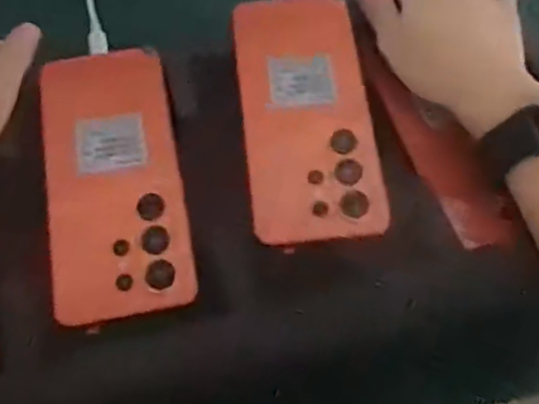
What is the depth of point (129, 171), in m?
0.42
